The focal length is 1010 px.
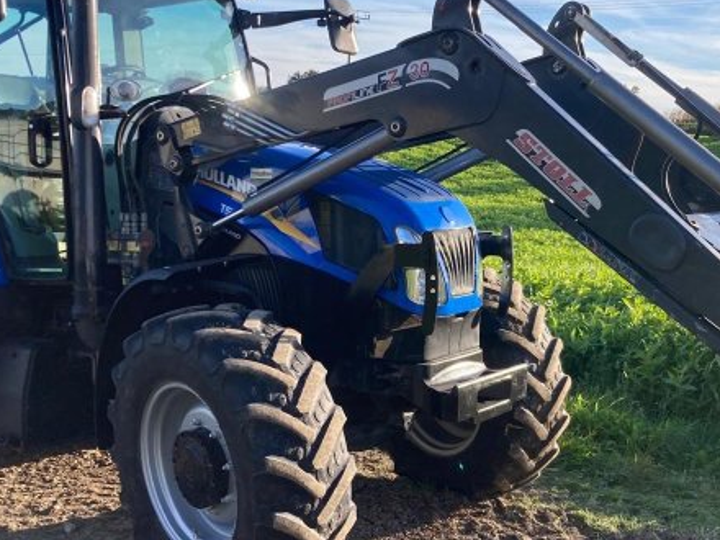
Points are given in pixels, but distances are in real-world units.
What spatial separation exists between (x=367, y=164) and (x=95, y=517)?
207cm

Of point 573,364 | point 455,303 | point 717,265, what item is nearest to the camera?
point 717,265

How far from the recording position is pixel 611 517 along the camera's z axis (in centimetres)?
460

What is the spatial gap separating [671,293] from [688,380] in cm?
269

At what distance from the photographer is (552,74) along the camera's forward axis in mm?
4169

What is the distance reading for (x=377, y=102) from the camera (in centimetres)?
386

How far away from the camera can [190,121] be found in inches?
167

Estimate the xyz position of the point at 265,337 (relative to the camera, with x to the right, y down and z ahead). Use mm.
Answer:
(-323, 233, 3471)

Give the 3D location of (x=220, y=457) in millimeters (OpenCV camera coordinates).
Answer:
(-500, 670, 3613)

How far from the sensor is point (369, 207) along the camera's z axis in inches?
153

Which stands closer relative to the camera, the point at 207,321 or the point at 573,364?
the point at 207,321

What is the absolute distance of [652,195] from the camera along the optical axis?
3422mm

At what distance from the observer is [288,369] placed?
135 inches

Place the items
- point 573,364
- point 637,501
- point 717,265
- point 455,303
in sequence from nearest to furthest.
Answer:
point 717,265, point 455,303, point 637,501, point 573,364

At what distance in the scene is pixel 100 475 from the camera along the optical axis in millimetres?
5250

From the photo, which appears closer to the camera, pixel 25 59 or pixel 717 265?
pixel 717 265

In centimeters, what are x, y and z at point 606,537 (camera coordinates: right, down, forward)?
(107, 117, 441)

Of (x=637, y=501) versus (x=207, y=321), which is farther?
(x=637, y=501)

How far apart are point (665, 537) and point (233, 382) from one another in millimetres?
2162

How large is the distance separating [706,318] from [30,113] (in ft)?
9.90

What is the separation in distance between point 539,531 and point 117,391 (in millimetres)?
1964

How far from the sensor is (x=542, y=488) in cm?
504

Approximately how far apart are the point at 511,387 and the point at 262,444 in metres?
1.20
